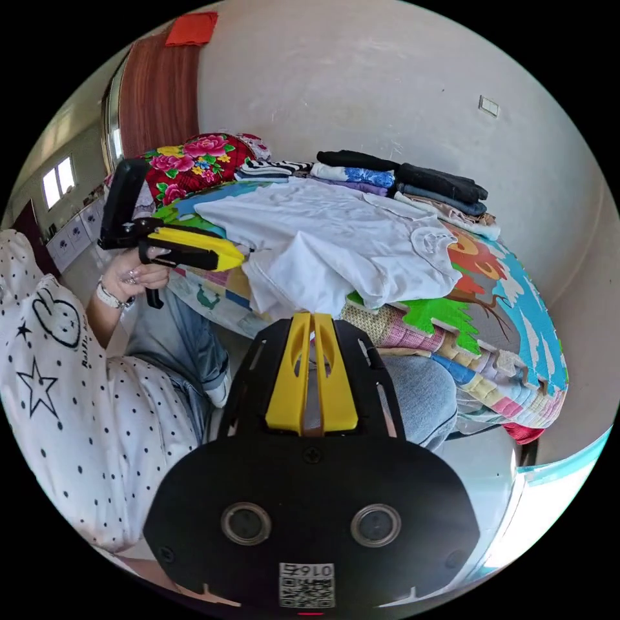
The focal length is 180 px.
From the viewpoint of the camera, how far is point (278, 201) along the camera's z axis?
1.712 feet

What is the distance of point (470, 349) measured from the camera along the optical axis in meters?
0.201

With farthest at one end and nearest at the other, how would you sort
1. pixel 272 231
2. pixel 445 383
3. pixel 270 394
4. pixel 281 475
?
pixel 272 231
pixel 445 383
pixel 270 394
pixel 281 475

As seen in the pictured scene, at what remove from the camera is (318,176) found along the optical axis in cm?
74.8

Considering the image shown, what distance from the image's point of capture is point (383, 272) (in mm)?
260

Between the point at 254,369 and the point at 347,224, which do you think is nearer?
the point at 254,369

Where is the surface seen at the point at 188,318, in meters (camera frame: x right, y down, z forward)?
(-0.407, 0.009, 0.519)

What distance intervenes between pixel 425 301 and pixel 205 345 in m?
0.679

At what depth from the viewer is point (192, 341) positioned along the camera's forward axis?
0.524 meters

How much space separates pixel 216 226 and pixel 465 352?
630 mm

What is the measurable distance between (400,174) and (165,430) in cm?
109.1

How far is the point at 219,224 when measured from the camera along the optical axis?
1.444ft

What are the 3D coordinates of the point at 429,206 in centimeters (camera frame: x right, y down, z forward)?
(50.7, -47.3, 61.2)

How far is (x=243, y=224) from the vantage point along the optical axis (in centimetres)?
41.5

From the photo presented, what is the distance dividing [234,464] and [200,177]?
1144 millimetres

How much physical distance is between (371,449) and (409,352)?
0.241 meters

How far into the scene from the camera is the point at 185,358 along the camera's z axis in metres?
0.457

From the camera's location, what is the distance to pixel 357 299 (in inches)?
10.53

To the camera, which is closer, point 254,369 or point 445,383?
point 254,369

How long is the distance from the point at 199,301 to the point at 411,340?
0.509 meters

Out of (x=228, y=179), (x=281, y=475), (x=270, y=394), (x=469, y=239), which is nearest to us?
(x=281, y=475)

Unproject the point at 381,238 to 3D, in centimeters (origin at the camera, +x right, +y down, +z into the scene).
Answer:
(15.3, -17.0, 36.8)

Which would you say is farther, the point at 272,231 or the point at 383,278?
the point at 272,231
